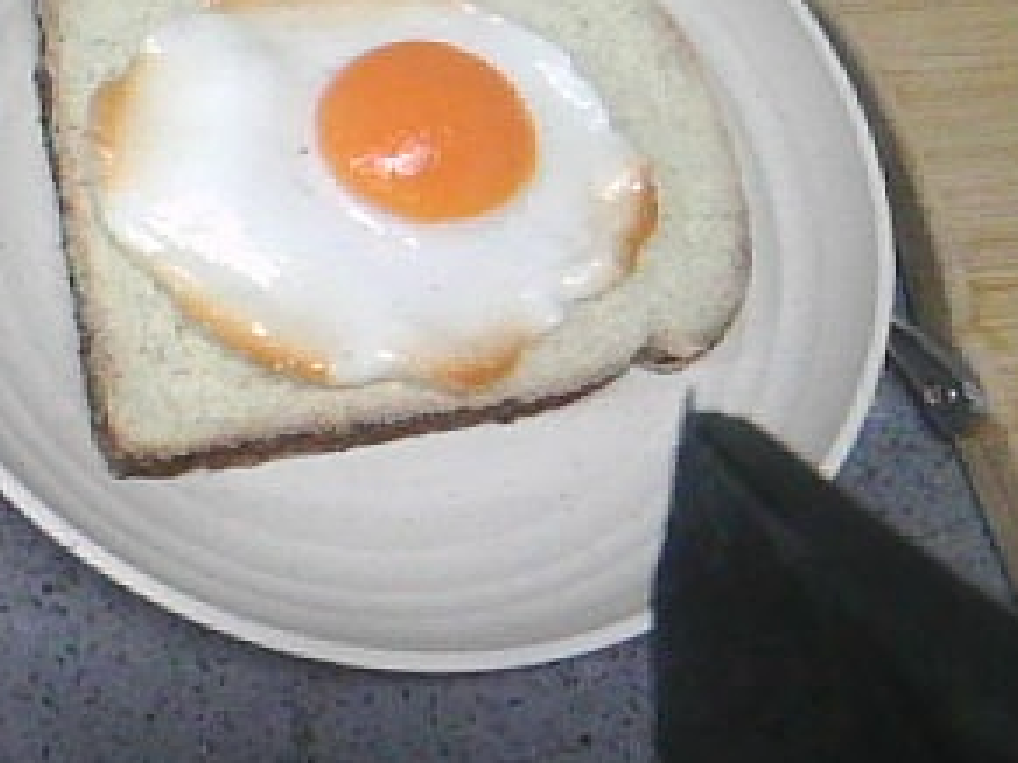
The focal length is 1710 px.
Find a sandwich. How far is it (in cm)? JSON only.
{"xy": [369, 194], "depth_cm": 31.3}
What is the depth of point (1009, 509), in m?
0.324
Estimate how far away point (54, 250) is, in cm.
32.2
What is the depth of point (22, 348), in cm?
30.7
